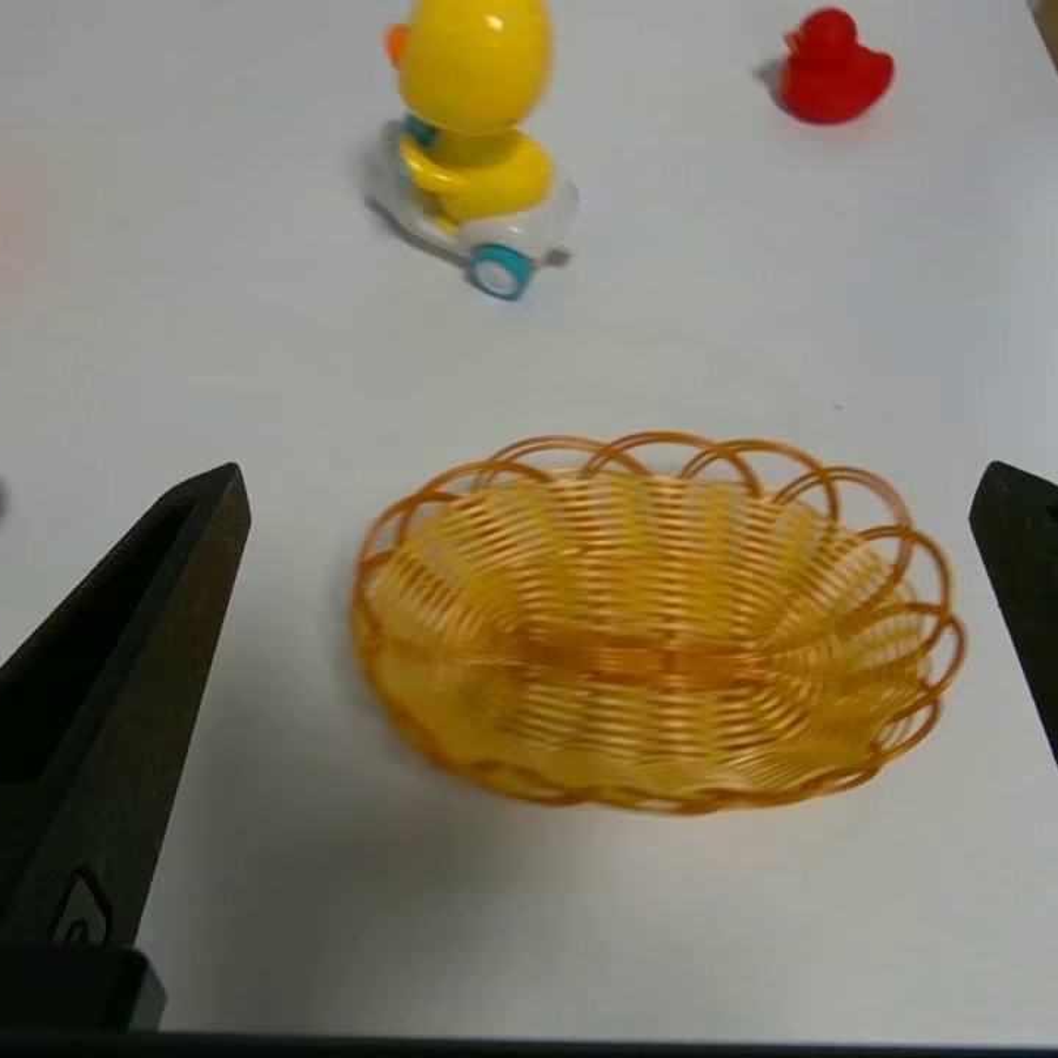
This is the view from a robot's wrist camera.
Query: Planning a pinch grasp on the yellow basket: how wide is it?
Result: 209 millimetres.
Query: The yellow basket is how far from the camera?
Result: 314 millimetres.
